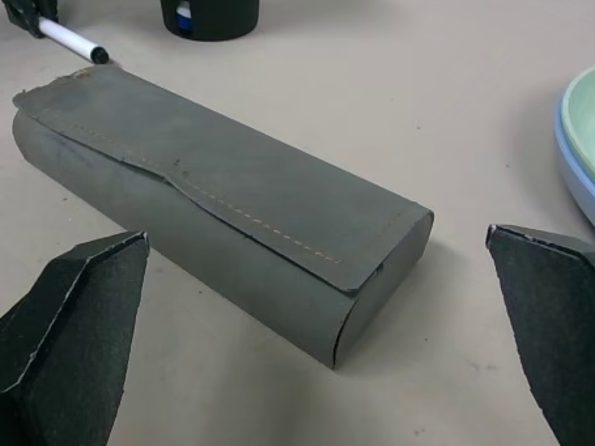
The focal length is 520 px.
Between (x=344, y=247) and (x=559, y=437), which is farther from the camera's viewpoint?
(x=344, y=247)

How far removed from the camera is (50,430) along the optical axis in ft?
0.208

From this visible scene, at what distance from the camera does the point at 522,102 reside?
0.258 meters

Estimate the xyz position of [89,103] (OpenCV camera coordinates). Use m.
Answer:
(-0.078, -0.045, 0.186)

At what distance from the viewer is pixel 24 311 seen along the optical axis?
0.067 m

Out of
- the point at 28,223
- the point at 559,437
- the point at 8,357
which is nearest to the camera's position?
the point at 8,357

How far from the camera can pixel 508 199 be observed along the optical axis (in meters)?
0.204

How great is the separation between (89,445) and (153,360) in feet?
0.252

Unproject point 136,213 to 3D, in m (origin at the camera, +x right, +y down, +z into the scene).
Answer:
(-0.053, -0.003, 0.166)

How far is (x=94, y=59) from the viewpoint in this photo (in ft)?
0.874

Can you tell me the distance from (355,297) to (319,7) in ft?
0.855

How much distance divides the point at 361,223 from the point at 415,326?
3.8 centimetres

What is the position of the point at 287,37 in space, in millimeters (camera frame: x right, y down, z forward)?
(-6, -109, 298)

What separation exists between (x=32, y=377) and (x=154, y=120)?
0.134m

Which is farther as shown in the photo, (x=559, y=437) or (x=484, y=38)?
(x=484, y=38)

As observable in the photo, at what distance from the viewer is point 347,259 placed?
0.136m

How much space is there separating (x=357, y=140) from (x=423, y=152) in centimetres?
2.8

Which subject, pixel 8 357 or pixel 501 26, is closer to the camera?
pixel 8 357

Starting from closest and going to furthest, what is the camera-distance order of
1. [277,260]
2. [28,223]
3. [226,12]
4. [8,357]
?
1. [8,357]
2. [277,260]
3. [28,223]
4. [226,12]

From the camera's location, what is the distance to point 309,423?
13.9cm

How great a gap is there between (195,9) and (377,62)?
0.341 ft

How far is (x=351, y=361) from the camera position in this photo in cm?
15.2

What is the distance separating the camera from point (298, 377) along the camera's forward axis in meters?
0.149
